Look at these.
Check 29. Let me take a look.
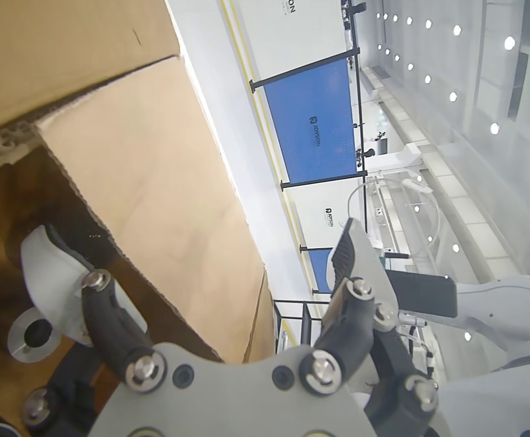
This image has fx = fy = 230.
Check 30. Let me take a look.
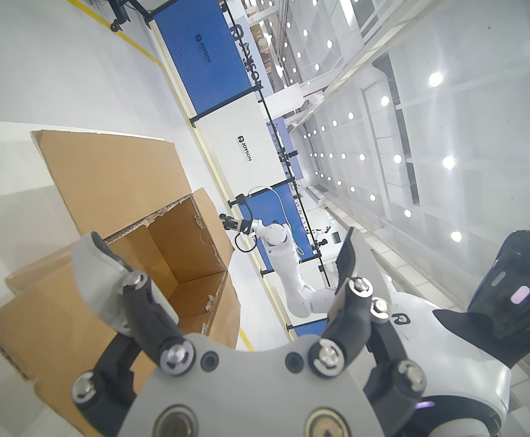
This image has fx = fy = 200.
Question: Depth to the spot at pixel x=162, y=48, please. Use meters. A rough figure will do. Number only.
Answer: 2.6

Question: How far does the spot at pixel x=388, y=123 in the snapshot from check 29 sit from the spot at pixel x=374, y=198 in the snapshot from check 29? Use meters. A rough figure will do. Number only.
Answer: 1.9

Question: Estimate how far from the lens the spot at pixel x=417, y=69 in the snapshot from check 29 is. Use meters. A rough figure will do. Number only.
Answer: 5.7

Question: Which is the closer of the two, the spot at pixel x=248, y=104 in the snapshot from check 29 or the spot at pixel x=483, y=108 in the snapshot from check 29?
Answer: spot at pixel x=248, y=104 in the snapshot from check 29

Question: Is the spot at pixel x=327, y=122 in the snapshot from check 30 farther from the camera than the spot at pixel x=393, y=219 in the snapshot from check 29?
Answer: yes

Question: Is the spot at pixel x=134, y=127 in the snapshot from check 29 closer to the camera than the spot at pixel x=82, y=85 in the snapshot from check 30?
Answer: yes

